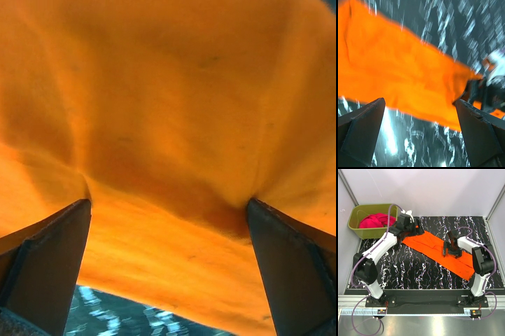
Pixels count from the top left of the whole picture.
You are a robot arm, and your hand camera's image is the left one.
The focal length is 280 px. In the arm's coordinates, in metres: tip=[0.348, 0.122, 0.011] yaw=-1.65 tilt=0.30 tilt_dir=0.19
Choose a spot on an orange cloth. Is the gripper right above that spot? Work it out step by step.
Orange cloth: at (168, 105)
Going straight down, the gripper lands at: (167, 206)
Error right in the image ≈ 0.001 m
Error up in the image ≈ 0.057 m
Image right, in the arm's axes = (cos(yaw), sin(yaw)) = (cos(-1.65), sin(-1.65)) = (-0.079, -0.997)
Image up, in the arm's axes = (-sin(yaw), cos(yaw)) = (0.997, -0.079)
Move = error right × image right + error up × image up = 0.001 × (-0.079, -0.997) + 0.057 × (0.997, -0.079) = (0.057, -0.005) m
Target = tip + move = (0.348, 0.122) + (0.057, -0.005) = (0.405, 0.117) m
Length of the move = √(0.057² + (-0.005)²) = 0.057 m
Lined up (within 0.02 m)? 0.057 ≥ 0.02, so no
